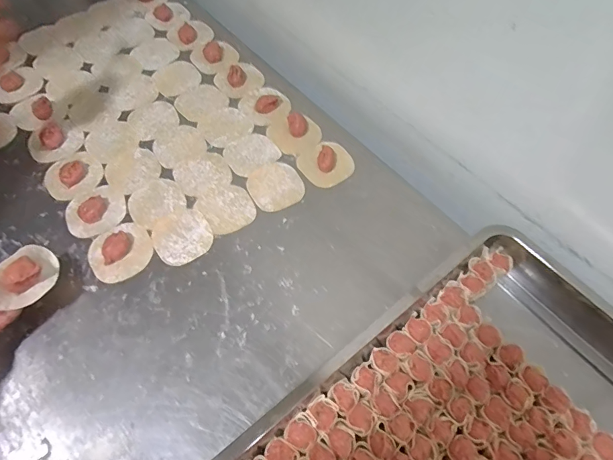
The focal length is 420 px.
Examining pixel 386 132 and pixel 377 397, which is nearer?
pixel 377 397

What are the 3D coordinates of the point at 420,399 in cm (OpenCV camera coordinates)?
(12.4, 18.4, 45.3)

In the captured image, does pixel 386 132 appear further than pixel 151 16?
No

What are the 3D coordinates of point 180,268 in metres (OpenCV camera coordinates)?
(-0.166, 0.051, 0.549)

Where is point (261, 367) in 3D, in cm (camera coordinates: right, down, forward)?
(-5.3, 16.2, 49.3)

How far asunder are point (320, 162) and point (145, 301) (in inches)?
12.23

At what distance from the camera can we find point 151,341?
49.9 centimetres

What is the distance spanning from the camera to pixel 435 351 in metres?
0.475

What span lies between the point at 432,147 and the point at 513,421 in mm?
351

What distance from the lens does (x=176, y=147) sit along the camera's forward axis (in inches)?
25.51

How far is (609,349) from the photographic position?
1.816ft

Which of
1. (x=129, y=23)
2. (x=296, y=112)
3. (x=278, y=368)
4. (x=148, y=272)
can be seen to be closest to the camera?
(x=278, y=368)

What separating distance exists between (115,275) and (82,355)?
10.4 cm

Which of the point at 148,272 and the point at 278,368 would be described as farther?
the point at 148,272

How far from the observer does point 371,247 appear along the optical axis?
1.854ft

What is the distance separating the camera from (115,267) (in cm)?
54.4

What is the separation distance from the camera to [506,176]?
53.5 cm

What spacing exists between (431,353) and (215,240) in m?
0.309

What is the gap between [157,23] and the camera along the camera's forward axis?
0.778 m

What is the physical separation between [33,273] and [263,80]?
464mm

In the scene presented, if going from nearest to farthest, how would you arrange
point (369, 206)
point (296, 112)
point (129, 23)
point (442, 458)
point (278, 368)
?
point (442, 458), point (278, 368), point (369, 206), point (296, 112), point (129, 23)

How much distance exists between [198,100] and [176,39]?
161 millimetres

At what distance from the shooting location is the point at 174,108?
0.688 m
